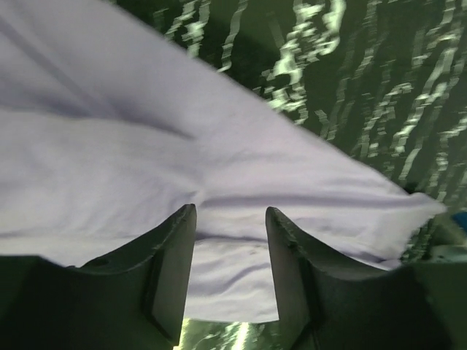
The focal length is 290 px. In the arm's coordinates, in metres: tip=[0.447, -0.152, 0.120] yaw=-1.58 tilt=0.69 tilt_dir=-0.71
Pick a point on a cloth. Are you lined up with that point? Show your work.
Cloth: at (122, 130)
Spot straight below the gripper: (173, 161)
Gap right in the picture: about -0.036 m
Gap up in the picture: about 0.028 m
Picture right, in the arm's axes = (cos(yaw), sin(yaw)) = (cos(-1.58), sin(-1.58)) = (-0.009, -1.000)
Picture up, in the arm's axes = (-sin(yaw), cos(yaw)) = (1.000, -0.009)
Move = gap right * picture right + gap up * picture up = -0.036 * (-0.009, -1.000) + 0.028 * (1.000, -0.009) = (0.028, 0.036) m
Target = tip + move = (0.447, -0.152) + (0.028, 0.036) = (0.475, -0.116) m
Length of the move = sqrt(0.028^2 + 0.036^2) = 0.046 m
Lined up (within 0.02 m)? 0.046 >= 0.02, so no
